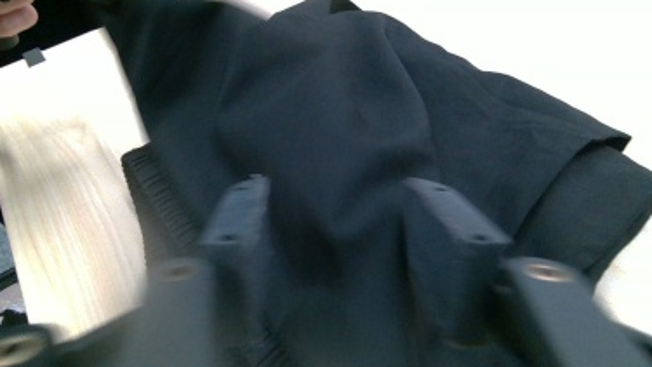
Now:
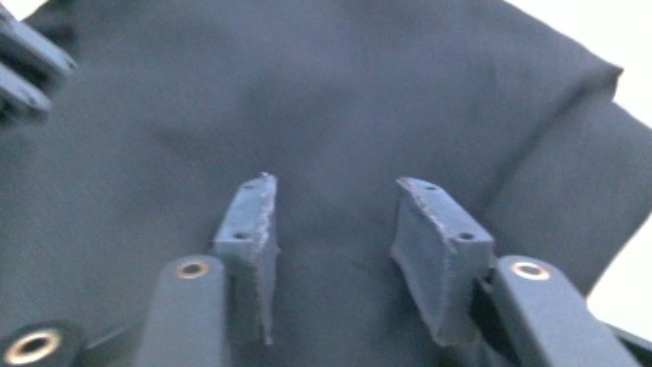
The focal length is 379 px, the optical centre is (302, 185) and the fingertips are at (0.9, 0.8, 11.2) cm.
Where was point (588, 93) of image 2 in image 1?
[597, 146]
